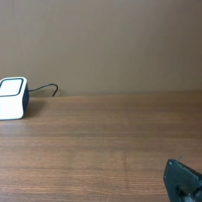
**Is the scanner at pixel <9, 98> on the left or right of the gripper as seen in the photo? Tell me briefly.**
Left, no doubt.

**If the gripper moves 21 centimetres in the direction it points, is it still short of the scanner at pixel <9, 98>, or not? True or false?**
true

